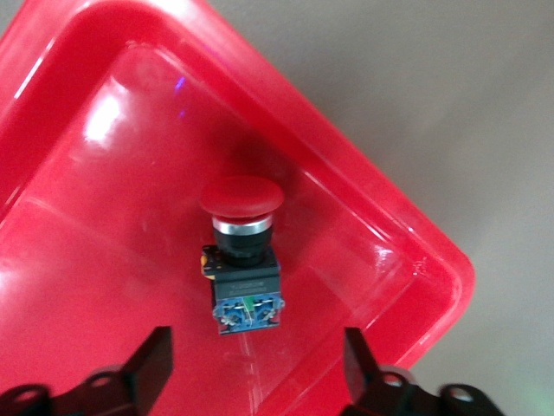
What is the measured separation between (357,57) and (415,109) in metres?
0.045

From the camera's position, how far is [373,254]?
21.4 cm

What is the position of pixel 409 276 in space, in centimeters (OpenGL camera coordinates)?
(8.8, -4.4, -22.8)

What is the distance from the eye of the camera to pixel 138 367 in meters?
0.117

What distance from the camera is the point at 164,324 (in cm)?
19.6

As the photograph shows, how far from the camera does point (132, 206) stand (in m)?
0.166

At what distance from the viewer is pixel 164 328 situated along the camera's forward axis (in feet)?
0.489

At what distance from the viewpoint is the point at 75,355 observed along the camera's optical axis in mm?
189

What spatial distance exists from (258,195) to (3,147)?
0.326 feet

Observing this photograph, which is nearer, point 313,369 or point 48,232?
point 48,232

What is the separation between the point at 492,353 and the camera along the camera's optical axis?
289 mm

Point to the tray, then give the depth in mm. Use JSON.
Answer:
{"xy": [87, 287], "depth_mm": 176}

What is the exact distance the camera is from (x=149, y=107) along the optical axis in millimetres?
152

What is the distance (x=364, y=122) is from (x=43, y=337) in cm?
20.9

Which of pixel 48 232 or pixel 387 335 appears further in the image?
pixel 387 335

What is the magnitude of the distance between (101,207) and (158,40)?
8.2cm

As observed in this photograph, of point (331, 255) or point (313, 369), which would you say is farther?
point (313, 369)

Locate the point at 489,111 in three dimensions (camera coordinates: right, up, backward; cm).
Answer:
(12.4, 5.9, -19.6)
